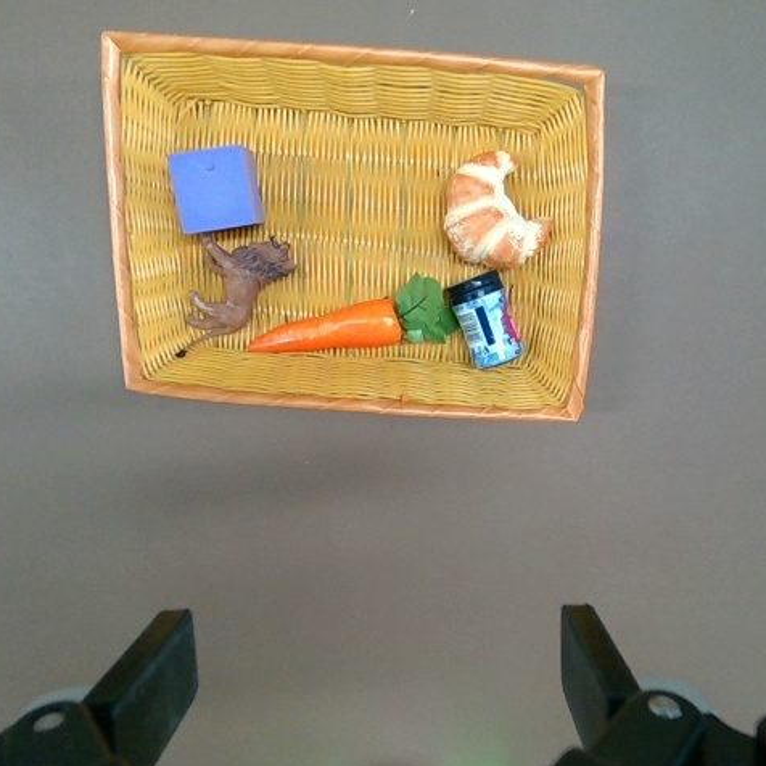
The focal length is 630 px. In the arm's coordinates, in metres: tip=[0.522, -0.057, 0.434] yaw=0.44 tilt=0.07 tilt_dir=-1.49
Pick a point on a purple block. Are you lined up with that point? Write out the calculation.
Purple block: pixel (216, 192)
Going straight down, the gripper lands at: (416, 375)
Offset right in the image ≈ -0.158 m
Offset up in the image ≈ 0.156 m
Image right, in the arm's axes = (cos(yaw), sin(yaw)) = (cos(0.44), sin(0.44)) = (0.905, 0.426)
Image up, in the arm's axes = (-sin(yaw), cos(yaw)) = (-0.426, 0.905)
Move = offset right · image right + offset up · image up = -0.158 · (0.905, 0.426) + 0.156 · (-0.426, 0.905) = (-0.209, 0.074) m
Target = tip + move = (0.522, -0.057) + (-0.209, 0.074) = (0.313, 0.017) m
Length of the move = √((-0.209)² + 0.074²) = 0.222 m
Lined up (within 0.02 m)? 0.222 ≥ 0.02, so no
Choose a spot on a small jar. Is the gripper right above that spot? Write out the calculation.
Small jar: pixel (480, 309)
Going straight down, the gripper lands at: (416, 375)
Offset right in the image ≈ 0.055 m
Offset up in the image ≈ 0.059 m
Image right, in the arm's axes = (cos(yaw), sin(yaw)) = (cos(0.44), sin(0.44)) = (0.905, 0.426)
Image up, in the arm's axes = (-sin(yaw), cos(yaw)) = (-0.426, 0.905)
Move = offset right · image right + offset up · image up = 0.055 · (0.905, 0.426) + 0.059 · (-0.426, 0.905) = (0.025, 0.077) m
Target = tip + move = (0.522, -0.057) + (0.025, 0.077) = (0.547, 0.020) m
Length of the move = √(0.025² + 0.077²) = 0.081 m
Lined up (within 0.02 m)? 0.081 ≥ 0.02, so no
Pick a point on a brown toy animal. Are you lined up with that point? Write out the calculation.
Brown toy animal: pixel (255, 264)
Going straight down, the gripper lands at: (416, 375)
Offset right in the image ≈ -0.140 m
Offset up in the image ≈ 0.099 m
Image right, in the arm's axes = (cos(yaw), sin(yaw)) = (cos(0.44), sin(0.44)) = (0.905, 0.426)
Image up, in the arm's axes = (-sin(yaw), cos(yaw)) = (-0.426, 0.905)
Move = offset right · image right + offset up · image up = -0.140 · (0.905, 0.426) + 0.099 · (-0.426, 0.905) = (-0.169, 0.030) m
Target = tip + move = (0.522, -0.057) + (-0.169, 0.030) = (0.353, -0.027) m
Length of the move = √((-0.169)² + 0.030²) = 0.172 m
Lined up (within 0.02 m)? 0.172 ≥ 0.02, so no
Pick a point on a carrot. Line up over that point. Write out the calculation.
Carrot: pixel (362, 325)
Going straight down, the gripper lands at: (416, 375)
Offset right in the image ≈ -0.047 m
Offset up in the image ≈ 0.045 m
Image right, in the arm's axes = (cos(yaw), sin(yaw)) = (cos(0.44), sin(0.44)) = (0.905, 0.426)
Image up, in the arm's axes = (-sin(yaw), cos(yaw)) = (-0.426, 0.905)
Move = offset right · image right + offset up · image up = -0.047 · (0.905, 0.426) + 0.045 · (-0.426, 0.905) = (-0.062, 0.021) m
Target = tip + move = (0.522, -0.057) + (-0.062, 0.021) = (0.460, -0.036) m
Length of the move = √((-0.062)² + 0.021²) = 0.065 m
Lined up before the move (within 0.02 m)? 0.065 ≥ 0.02, so no
